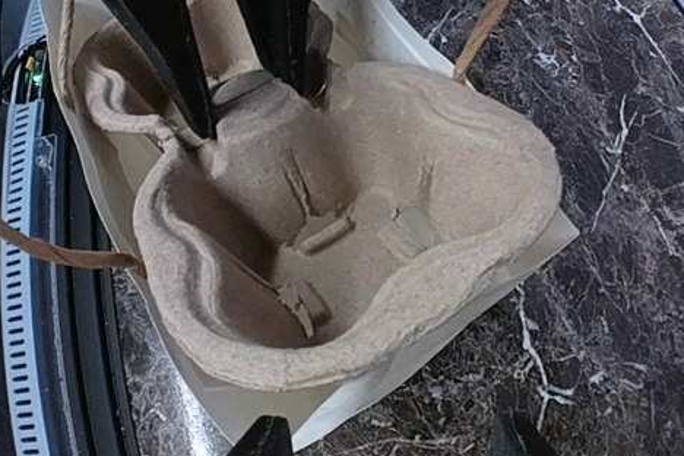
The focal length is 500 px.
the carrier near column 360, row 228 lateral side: Left.
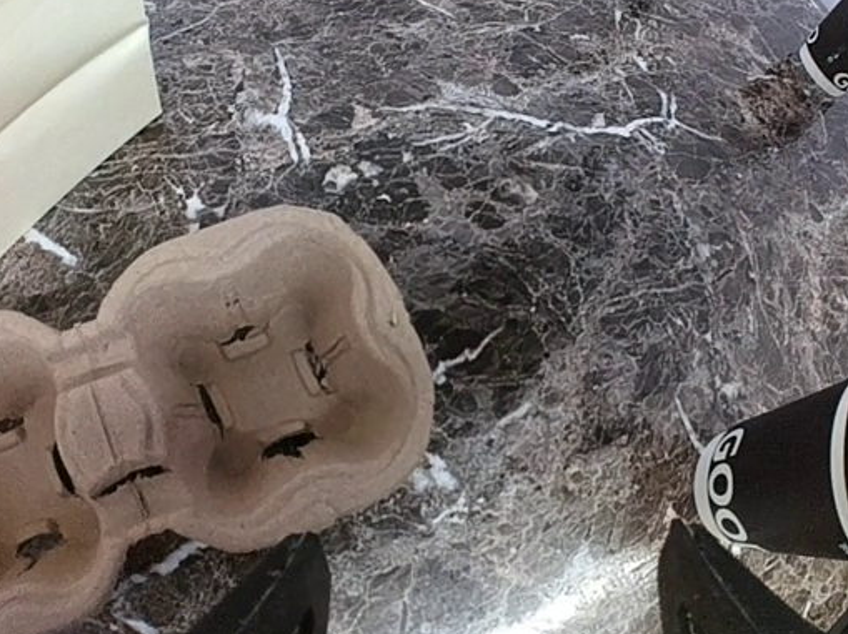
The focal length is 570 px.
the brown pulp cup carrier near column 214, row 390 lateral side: Left.
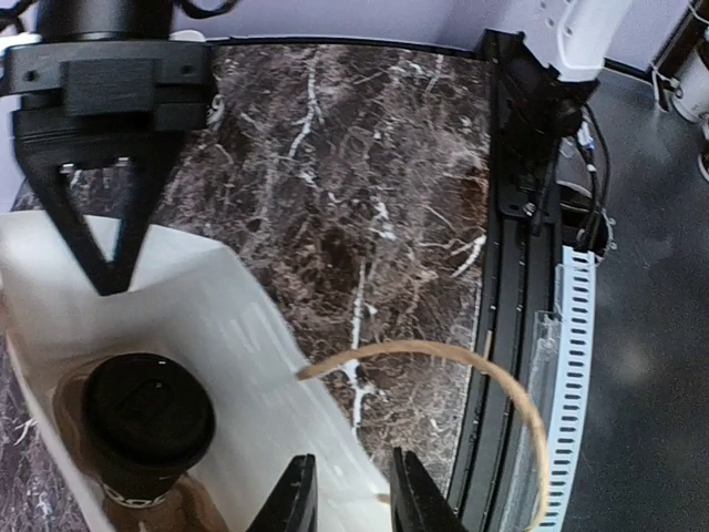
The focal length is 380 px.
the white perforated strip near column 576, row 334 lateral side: Right.
